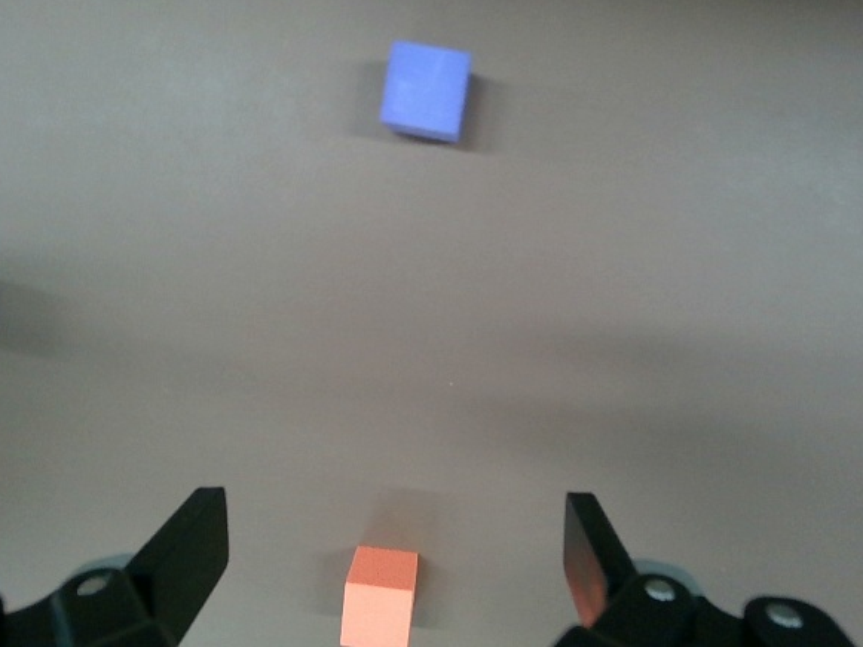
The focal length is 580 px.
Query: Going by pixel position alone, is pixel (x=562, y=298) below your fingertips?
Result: No.
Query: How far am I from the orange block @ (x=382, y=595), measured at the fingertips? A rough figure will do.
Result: About 39 cm.
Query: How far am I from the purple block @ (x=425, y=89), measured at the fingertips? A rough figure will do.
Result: About 34 cm.
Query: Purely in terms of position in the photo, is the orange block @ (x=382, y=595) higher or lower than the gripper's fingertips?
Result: Lower.
